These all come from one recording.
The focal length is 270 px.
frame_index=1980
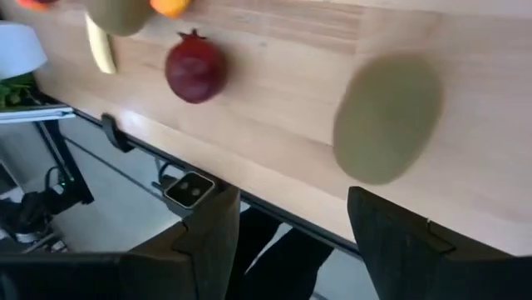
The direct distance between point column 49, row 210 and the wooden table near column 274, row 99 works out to 61.9 cm.
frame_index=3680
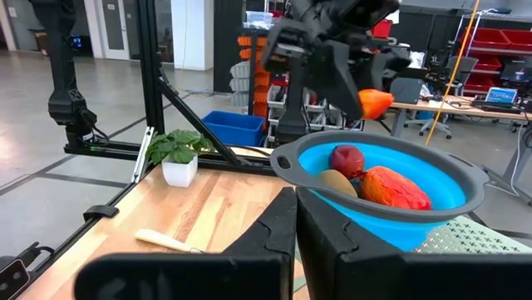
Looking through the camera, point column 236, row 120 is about 248.9 cm away.
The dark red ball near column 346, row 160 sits 35.9 cm from the camera.
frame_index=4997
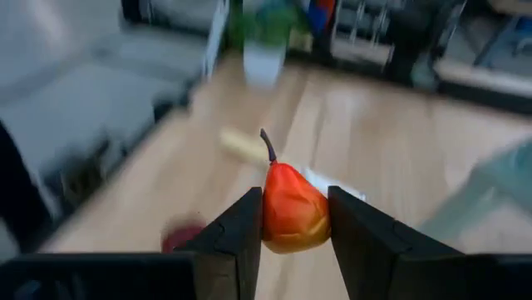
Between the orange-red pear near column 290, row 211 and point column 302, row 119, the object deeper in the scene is point column 302, row 119.
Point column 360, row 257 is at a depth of 7.4 cm.
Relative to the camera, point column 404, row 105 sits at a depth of 50.5 cm.
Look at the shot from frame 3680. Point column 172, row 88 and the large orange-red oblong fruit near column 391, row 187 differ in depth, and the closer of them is the large orange-red oblong fruit near column 391, row 187.
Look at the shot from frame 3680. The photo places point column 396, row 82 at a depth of 206.0 cm.
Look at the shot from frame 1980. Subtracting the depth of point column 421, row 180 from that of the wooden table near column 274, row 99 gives 3.4 cm.
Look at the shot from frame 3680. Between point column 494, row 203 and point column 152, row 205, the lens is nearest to point column 152, row 205.
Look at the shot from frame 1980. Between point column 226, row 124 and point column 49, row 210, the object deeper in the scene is point column 49, row 210.
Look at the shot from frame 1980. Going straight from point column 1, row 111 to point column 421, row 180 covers 57.6 cm.
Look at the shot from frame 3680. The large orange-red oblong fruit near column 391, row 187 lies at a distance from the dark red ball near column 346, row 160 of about 6.8 cm.
